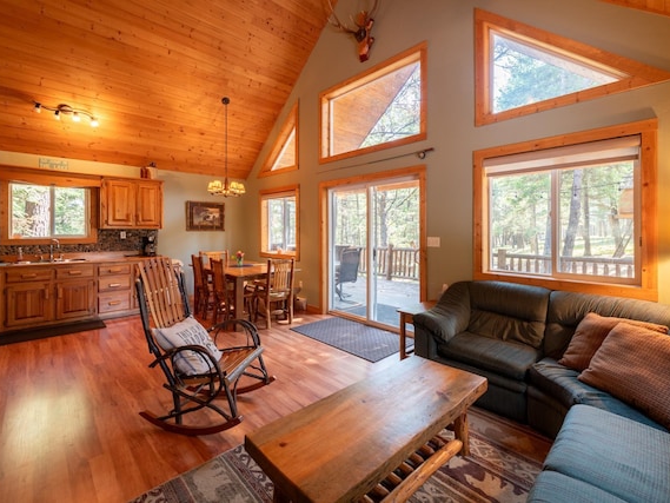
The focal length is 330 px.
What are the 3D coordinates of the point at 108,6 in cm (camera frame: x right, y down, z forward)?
(-266, -288, 377)

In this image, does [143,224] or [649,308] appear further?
[143,224]

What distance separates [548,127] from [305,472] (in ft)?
11.1

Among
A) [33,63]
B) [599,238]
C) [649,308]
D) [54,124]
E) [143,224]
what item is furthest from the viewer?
[143,224]

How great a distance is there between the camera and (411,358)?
7.56 ft

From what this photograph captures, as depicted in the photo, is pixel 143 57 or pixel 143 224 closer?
pixel 143 57

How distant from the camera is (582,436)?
5.00ft

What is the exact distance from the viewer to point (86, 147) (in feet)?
16.8

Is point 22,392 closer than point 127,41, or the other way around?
point 22,392

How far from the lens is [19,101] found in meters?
4.21

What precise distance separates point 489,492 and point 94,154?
6613mm

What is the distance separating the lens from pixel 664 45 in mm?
2499

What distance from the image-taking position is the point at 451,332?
9.45 feet

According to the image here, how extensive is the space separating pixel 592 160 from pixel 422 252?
182 centimetres

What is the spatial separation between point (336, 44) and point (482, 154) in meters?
3.13

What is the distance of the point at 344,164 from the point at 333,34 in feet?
6.81

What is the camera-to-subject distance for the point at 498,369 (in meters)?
2.45

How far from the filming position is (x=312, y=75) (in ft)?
17.9

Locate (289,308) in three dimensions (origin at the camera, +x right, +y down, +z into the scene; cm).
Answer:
(-70, 85, 489)

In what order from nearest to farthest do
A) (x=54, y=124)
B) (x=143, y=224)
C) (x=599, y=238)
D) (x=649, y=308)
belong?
(x=649, y=308) → (x=599, y=238) → (x=54, y=124) → (x=143, y=224)

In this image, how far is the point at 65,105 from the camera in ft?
14.6

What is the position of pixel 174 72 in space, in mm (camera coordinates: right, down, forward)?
(-2335, -2606, 4691)

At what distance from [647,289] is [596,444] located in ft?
6.06
